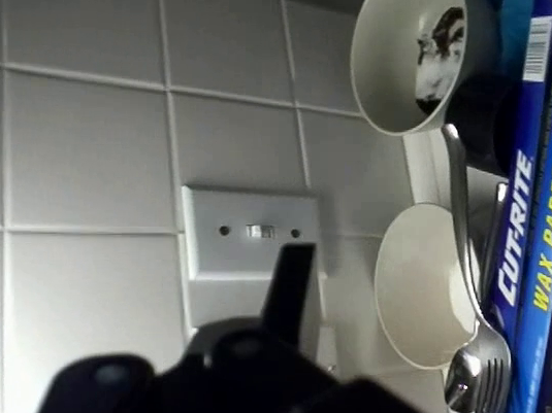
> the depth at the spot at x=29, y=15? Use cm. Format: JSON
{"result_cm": 54.4}
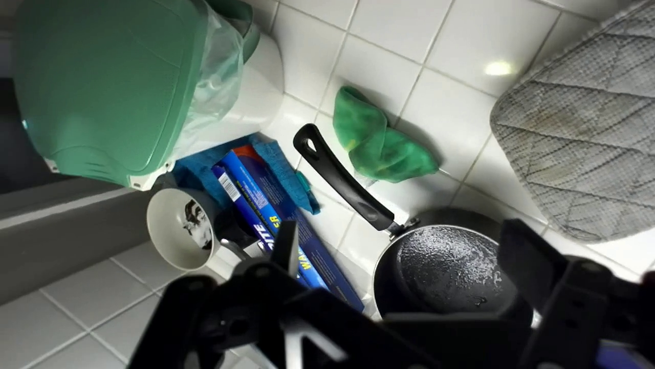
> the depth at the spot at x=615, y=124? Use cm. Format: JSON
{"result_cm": 35.5}
